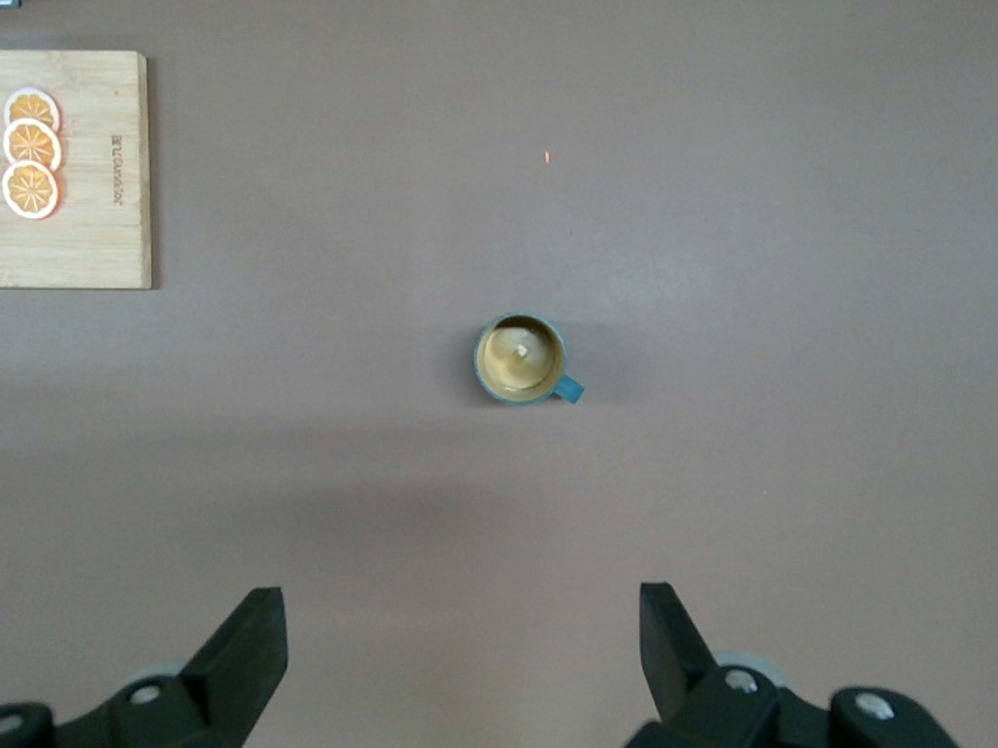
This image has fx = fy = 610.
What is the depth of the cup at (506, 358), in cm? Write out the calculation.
True size ≈ 8.8 cm
Edge pixels: (474, 359), (564, 357)
Size in pixels = √((564 − 474)² + (359 − 357)²) = 90 px
Distance from the camera = focal length × true size ÷ size in pixels = 610 × 8.8 ÷ 90 = 59.6 cm
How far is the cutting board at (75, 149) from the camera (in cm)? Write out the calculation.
True size ≈ 23.2 cm
Edge pixels: (75, 52), (75, 287)
Size in pixels = 287 − 52 = 235 px
Distance from the camera = focal length × true size ÷ size in pixels = 610 × 23.2 ÷ 235 = 60.2 cm
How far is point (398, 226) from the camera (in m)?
0.612
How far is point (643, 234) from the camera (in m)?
0.603
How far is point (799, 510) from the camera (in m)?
0.619
